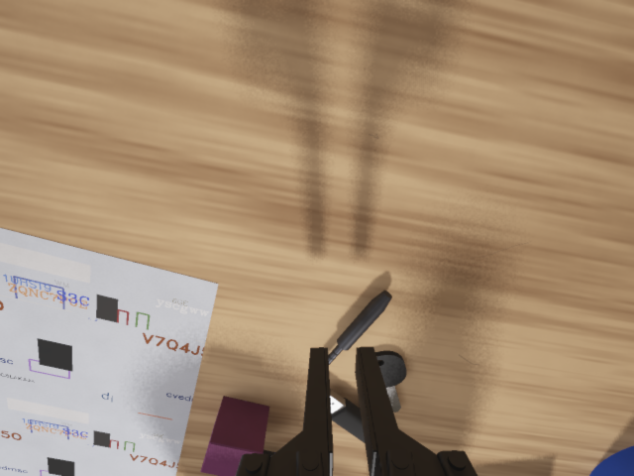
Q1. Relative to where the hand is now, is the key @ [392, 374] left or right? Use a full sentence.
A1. Measured against the claw, the key @ [392, 374] lies right.

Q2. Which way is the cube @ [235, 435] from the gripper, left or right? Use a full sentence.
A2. The cube @ [235, 435] is positioned to the gripper's left.

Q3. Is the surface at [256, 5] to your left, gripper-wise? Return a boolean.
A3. true

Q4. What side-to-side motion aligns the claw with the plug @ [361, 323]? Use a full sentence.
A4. The left/right displacement of the plug @ [361, 323] relative to the tool tip is 1.0 cm right.

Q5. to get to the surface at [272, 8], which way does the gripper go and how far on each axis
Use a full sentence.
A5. Along the gripper's own axes, the surface at [272, 8] is offset from the fingertips by 2.3 cm left, 11.9 cm up and 2.3 cm forward.

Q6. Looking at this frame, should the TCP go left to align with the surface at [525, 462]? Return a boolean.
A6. false

